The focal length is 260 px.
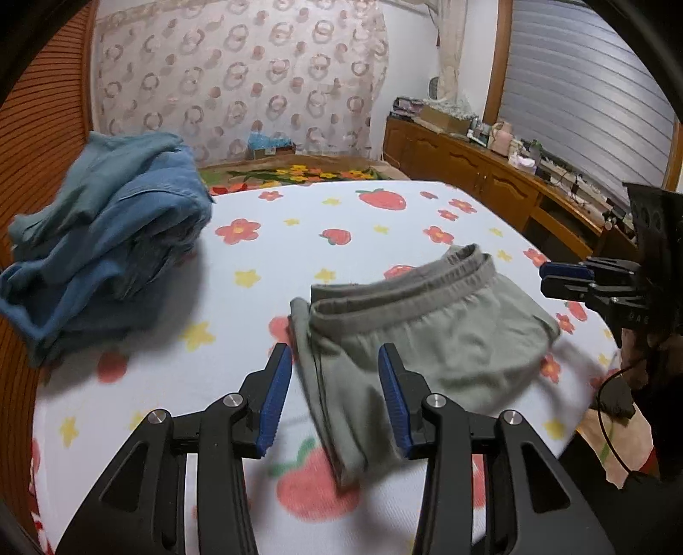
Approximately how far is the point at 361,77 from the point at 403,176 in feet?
3.641

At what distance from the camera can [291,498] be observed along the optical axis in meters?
0.111

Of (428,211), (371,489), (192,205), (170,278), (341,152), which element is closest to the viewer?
(371,489)

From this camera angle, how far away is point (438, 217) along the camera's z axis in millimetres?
367

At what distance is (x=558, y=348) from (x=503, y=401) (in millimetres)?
114

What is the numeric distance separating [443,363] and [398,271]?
0.131m

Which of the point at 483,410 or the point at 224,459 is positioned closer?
the point at 224,459

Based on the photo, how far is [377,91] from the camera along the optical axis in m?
1.716

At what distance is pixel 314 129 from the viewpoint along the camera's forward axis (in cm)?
182.0

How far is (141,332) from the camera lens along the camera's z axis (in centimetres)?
17.5

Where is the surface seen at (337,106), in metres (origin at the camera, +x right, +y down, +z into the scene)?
(0.015, -1.437, 1.732)

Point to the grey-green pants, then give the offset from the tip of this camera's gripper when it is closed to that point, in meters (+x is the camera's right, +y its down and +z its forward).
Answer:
(426,337), offset (0.058, -0.004, 0.029)

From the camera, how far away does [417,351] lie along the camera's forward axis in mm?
155

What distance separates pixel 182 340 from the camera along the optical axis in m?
0.178

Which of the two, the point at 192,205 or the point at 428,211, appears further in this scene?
the point at 428,211

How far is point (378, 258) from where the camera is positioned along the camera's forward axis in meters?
0.275

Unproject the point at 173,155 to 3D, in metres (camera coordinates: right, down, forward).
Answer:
(-0.169, -0.139, 0.212)

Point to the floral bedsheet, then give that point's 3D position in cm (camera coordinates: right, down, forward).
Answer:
(256, 256), at (-8.0, -3.3, 26.0)

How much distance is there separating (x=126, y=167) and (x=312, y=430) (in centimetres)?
23.7
